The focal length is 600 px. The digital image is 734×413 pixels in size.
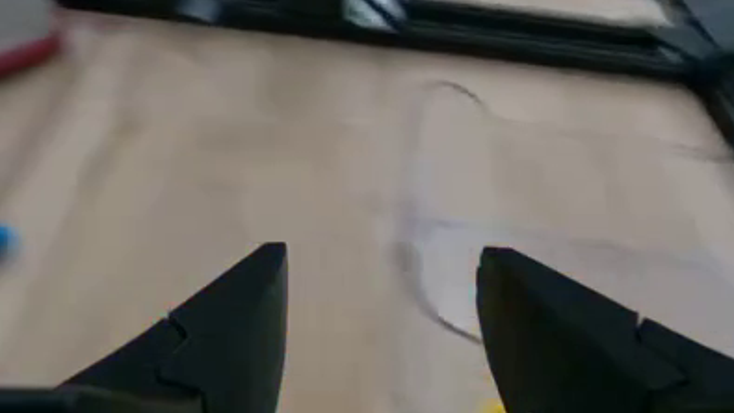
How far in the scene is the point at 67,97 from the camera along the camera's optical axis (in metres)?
0.446

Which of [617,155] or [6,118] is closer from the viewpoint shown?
[6,118]

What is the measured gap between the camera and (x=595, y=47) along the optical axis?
0.577 m

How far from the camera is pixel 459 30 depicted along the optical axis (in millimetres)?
558

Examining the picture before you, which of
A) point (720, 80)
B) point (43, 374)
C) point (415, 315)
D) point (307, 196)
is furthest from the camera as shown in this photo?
point (720, 80)

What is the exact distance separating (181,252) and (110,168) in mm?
92

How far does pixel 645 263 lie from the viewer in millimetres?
419

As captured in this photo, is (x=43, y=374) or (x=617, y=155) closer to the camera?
(x=43, y=374)

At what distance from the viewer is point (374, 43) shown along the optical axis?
0.549 meters

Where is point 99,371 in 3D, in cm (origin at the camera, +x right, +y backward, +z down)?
(-2.8, -6.1, 1.7)

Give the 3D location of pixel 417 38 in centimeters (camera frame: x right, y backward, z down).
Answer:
(4.5, -54.5, -15.5)

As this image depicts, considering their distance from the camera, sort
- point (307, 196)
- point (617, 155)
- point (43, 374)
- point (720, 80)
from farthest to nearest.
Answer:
point (720, 80)
point (617, 155)
point (307, 196)
point (43, 374)

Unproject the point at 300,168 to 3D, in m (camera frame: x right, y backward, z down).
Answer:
(-0.049, -0.432, -0.028)

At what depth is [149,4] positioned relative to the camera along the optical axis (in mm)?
523

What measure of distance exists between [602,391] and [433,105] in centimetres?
44.8

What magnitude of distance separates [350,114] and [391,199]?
9.5cm

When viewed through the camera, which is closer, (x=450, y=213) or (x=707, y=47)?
(x=450, y=213)

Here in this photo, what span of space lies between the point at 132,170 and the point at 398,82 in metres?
0.237

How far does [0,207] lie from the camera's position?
36.8cm

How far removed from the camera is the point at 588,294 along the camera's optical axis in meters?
0.086

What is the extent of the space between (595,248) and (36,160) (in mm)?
390

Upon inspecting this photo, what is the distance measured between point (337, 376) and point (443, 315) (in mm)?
77

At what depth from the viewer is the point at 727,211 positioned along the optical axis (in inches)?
18.35
